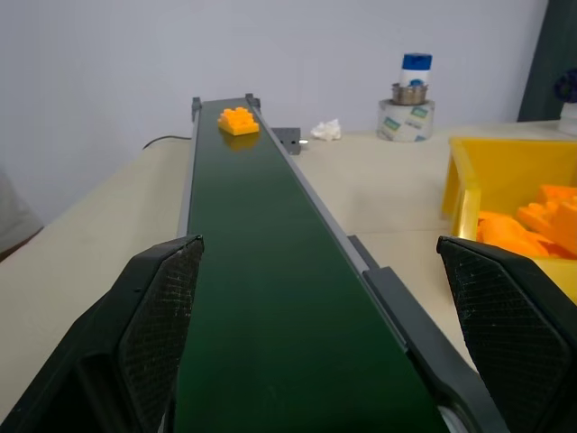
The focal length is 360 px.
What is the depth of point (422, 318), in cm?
14.1
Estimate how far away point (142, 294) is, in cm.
6.7
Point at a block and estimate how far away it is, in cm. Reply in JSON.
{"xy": [238, 119], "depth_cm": 44.6}
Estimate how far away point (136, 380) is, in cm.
6.2
